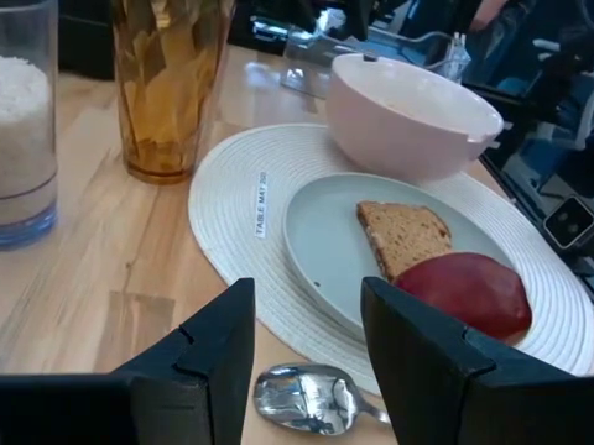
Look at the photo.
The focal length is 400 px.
| the spot at <277, 202> depth | 36.3 cm. |
| the spot at <186, 174>/the spot at <400, 87> closer to camera | The spot at <186, 174>. |
| the spot at <140, 165> depth estimate | 32.7 cm. |
| farther item, the spot at <1, 408> vs the spot at <328, 325> | The spot at <328, 325>. |
| lens-to-spot at <156, 126> distance | 30.1 cm. |
| true distance the spot at <186, 174> to the spot at <1, 408> | 33.2 cm. |
| 3D distance between the spot at <277, 202> and the spot at <400, 87> | 24.9 cm. |
